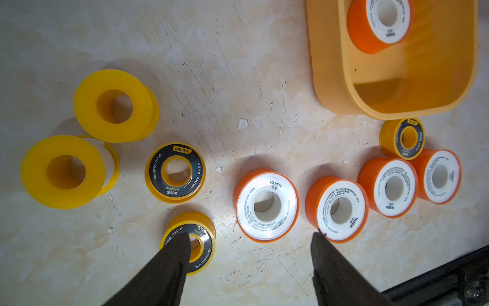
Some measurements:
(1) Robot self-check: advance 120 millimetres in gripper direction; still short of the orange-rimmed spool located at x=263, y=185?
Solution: no
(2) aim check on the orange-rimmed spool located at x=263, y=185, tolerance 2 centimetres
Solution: no
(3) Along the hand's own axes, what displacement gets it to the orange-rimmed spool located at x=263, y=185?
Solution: right: 19 millimetres; down: 25 millimetres; forward: 79 millimetres
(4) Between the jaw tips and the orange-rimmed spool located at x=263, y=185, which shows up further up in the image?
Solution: the orange-rimmed spool located at x=263, y=185
